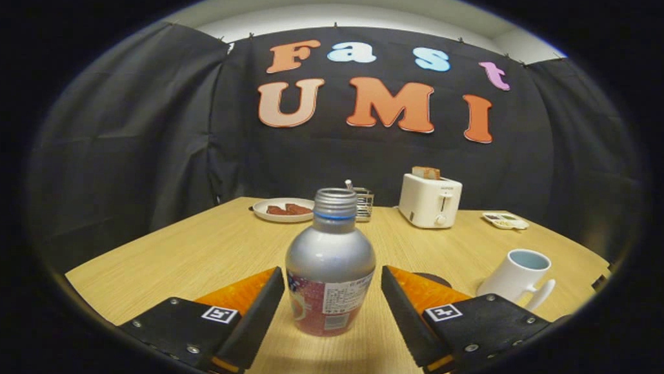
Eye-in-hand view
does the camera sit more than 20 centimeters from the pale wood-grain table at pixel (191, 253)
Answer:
Yes.
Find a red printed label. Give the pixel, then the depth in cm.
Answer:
(326, 307), 14.4 centimeters
